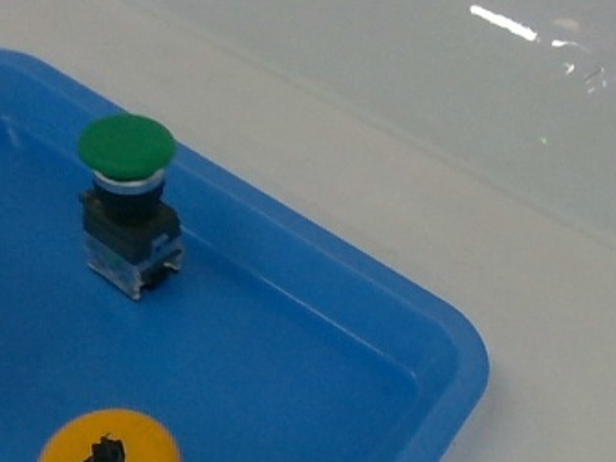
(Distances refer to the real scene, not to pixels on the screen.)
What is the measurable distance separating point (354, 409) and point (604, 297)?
0.548 feet

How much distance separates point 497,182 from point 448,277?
0.332ft

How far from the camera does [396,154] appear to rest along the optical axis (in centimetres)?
45.7

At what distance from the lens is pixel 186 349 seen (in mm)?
320

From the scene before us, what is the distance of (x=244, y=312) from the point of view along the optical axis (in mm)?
339

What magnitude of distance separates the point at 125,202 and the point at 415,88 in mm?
238

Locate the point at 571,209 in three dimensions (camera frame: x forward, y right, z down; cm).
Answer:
(44.3, 16.1, -1.3)

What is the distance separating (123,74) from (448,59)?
20.1 centimetres

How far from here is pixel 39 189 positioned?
38.1 centimetres

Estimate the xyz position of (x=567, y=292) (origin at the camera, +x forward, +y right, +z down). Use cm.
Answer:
(38.6, 14.0, 3.3)

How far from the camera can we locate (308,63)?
505mm

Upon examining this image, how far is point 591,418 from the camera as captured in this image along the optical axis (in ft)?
1.06

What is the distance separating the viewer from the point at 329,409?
307 millimetres

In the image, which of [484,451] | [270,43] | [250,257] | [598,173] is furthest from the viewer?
[270,43]

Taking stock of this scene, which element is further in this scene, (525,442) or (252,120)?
(252,120)

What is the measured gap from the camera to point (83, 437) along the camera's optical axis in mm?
201

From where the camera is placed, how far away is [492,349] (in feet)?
1.13

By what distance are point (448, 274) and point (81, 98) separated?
0.21m

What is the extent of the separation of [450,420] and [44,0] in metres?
0.41

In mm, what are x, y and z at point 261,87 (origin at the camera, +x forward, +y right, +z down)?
(489, -29, -92)

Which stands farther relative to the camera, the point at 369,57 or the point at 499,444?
the point at 369,57

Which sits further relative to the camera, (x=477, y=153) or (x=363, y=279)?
(x=477, y=153)

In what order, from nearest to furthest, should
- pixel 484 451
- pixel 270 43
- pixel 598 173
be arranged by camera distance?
pixel 484 451, pixel 598 173, pixel 270 43
